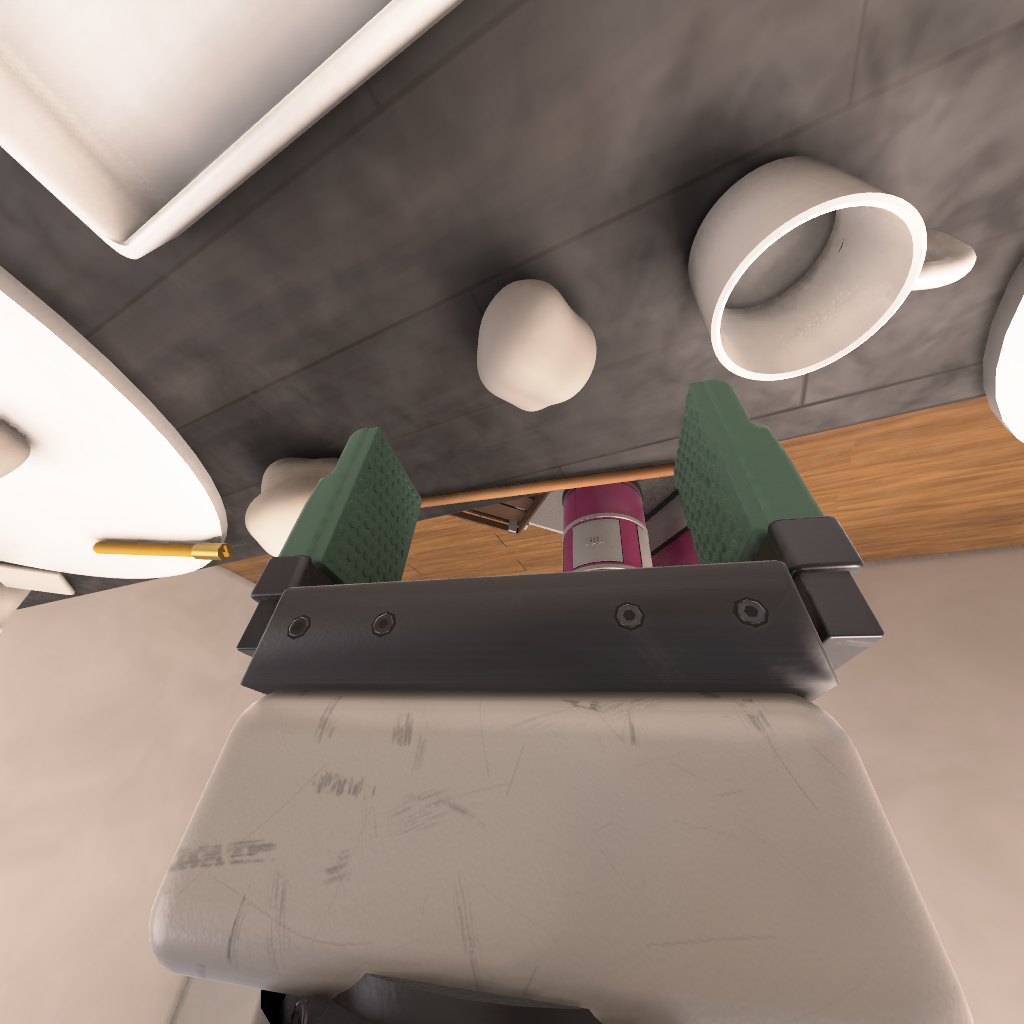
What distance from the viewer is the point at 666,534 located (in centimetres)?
107.8

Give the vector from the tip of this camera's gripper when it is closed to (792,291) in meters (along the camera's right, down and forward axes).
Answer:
(0.162, -0.112, 0.098)

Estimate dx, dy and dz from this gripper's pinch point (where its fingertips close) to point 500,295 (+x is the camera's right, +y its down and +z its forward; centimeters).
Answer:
(-1.4, -10.6, 9.2)

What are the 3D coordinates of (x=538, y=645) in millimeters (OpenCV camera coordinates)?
(4, 21, 61)

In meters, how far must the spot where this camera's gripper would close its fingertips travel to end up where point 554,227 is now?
0.173

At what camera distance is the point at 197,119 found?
7.64 inches

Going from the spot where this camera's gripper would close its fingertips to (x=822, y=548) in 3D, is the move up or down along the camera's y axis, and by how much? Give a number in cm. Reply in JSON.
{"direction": "down", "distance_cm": 2.7}

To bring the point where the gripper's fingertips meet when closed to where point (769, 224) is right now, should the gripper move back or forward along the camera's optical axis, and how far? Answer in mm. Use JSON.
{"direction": "forward", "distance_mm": 28}

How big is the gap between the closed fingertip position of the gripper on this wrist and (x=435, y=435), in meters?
0.249

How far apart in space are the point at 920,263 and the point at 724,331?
0.257ft

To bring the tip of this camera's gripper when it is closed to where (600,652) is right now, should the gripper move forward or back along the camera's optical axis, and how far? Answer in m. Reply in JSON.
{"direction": "back", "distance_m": 0.071}

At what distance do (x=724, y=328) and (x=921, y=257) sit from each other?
81 mm

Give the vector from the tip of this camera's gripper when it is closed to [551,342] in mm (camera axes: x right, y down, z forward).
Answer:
(15, -74, 83)

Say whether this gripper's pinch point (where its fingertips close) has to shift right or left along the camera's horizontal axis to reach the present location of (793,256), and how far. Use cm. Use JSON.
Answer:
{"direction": "right", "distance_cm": 15.5}

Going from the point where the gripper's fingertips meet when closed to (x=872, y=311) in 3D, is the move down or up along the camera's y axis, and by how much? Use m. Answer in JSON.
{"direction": "up", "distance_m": 0.075}

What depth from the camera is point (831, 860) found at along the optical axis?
0.040 meters

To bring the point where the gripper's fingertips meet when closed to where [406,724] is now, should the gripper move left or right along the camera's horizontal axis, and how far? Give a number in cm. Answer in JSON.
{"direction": "left", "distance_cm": 2.3}

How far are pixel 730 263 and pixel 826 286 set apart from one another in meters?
0.084

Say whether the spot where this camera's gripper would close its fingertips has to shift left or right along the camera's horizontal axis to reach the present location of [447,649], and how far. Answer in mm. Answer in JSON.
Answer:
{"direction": "left", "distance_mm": 18}

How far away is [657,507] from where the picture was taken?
3.814ft
